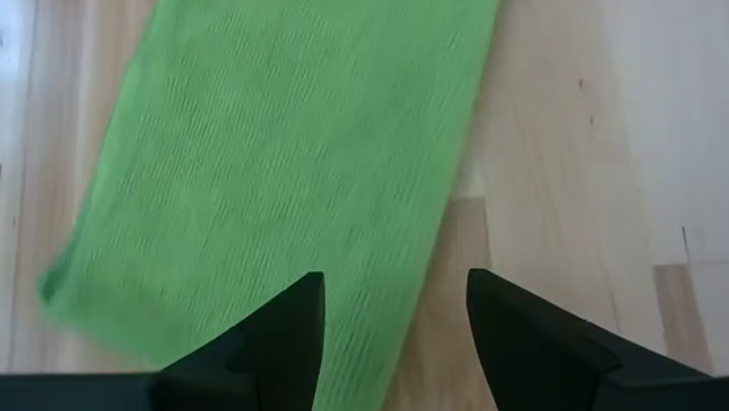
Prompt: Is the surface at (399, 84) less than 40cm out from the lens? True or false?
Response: true

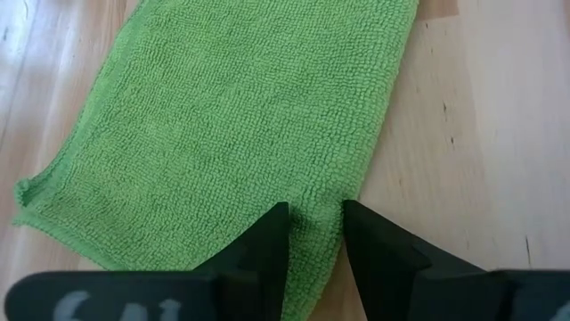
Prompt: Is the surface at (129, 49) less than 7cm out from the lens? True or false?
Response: false

